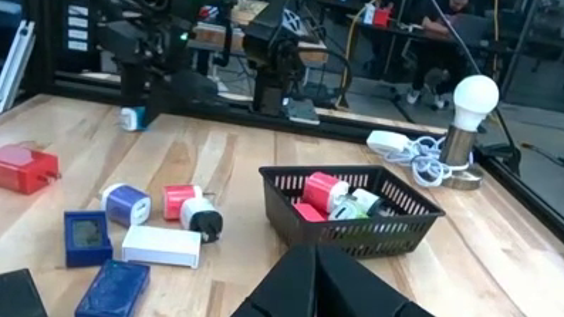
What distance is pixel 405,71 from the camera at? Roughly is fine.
Depth: 430 centimetres.
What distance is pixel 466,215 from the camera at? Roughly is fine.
Depth: 58 centimetres.
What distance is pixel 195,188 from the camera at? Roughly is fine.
Depth: 45 centimetres.
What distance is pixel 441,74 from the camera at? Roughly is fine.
Depth: 428 centimetres.
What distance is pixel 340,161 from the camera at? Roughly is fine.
Depth: 69 centimetres.
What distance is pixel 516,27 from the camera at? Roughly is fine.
Depth: 431 centimetres.
